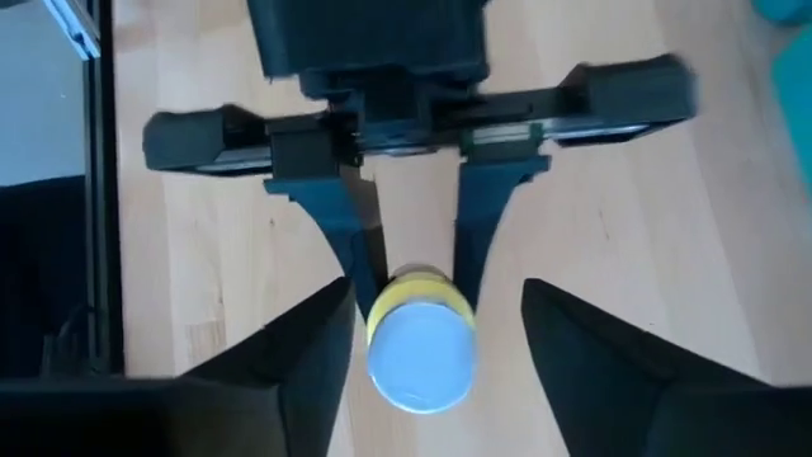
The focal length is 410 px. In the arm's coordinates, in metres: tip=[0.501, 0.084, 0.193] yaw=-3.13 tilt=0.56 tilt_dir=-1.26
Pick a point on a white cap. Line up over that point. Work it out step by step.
White cap: pixel (421, 356)
Going straight down, the gripper lands at: (443, 296)
Error right in the picture ≈ -0.004 m
Error up in the picture ≈ -0.014 m
Picture right, in the arm's axes = (cos(yaw), sin(yaw)) = (cos(-3.13), sin(-3.13)) = (-1.000, -0.012)
Picture up, in the arm's axes = (-sin(yaw), cos(yaw)) = (0.012, -1.000)
Move = error right × picture right + error up × picture up = -0.004 × (-1.000, -0.012) + (-0.014) × (0.012, -1.000) = (0.004, 0.014) m
Goal = tip + move = (0.501, 0.084) + (0.004, 0.014) = (0.505, 0.098) m
Length of the move = √(0.004² + 0.014²) = 0.015 m
Lined up before the move (within 0.02 m)? 0.015 < 0.02, so yes
